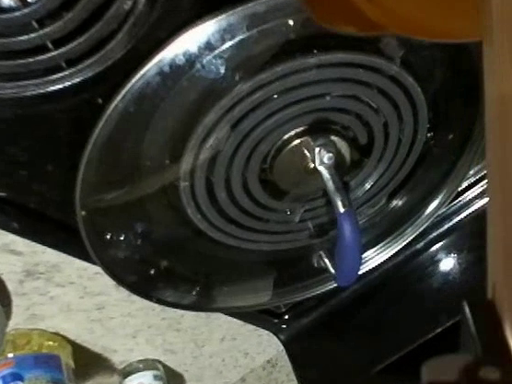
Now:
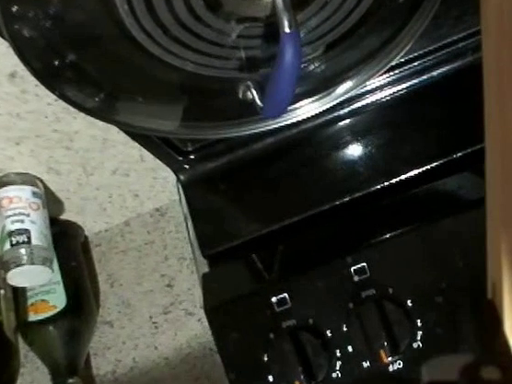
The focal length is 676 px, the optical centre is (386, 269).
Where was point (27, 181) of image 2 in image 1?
[147, 366]
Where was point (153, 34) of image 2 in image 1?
[227, 230]
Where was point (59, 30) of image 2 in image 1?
[149, 244]
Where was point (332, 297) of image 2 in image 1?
out of view
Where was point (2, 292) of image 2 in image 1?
out of view
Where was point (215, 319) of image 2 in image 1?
out of view
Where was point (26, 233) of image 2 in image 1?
out of view
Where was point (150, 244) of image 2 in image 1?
out of view
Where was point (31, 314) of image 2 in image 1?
out of view
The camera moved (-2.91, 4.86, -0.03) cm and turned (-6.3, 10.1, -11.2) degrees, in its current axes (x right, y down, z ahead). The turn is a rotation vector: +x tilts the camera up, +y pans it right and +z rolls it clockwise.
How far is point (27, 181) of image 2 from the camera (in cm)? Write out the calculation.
In image 1: (147, 366)
Lens distortion: small
Corrected for the turn = (147, 366) rotated by (6.3, -10.1, 11.2) degrees = (-3, 232)
Shift in y = 232 − 181 = 51 px
Pixels from centre = 232 − 269 = -37 px
Depth = (focal length × move down − pixels from centre × move ahead) / shift = (676 × 4.86 − (-37) × (-0.03)) / 51 = (3285.36 − 1.11) / 51 = 3284.25 / 51 = 64.4 cm
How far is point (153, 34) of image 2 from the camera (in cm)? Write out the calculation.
In image 1: (227, 230)
Lens distortion: small
Corrected for the turn = (227, 230) rotated by (6.3, -10.1, 11.2) degrees = (111, 105)
Shift in y = 105 − 34 = 71 px
Pixels from centre = 105 − 269 = -164 px
Depth = (focal length × move down − pixels from centre × move ahead) / shift = (676 × 4.86 − (-164) × (-0.03)) / 71 = (3285.36 − 4.92) / 71 = 3280.44 / 71 = 46.2 cm
